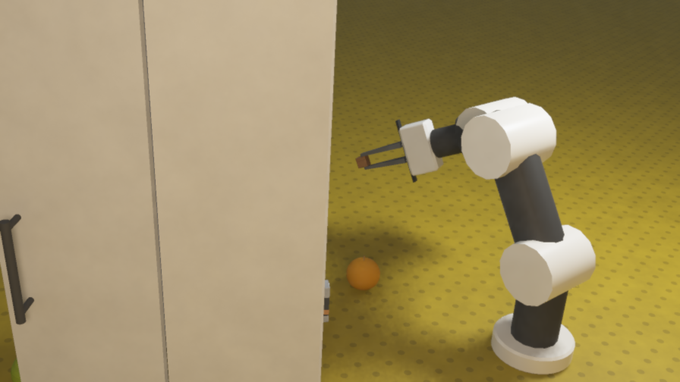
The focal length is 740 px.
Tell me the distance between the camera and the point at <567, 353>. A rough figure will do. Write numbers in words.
Four feet
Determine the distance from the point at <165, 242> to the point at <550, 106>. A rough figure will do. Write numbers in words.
Seven feet
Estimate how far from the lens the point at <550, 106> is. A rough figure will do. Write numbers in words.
Nine feet
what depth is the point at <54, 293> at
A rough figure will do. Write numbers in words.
Three feet
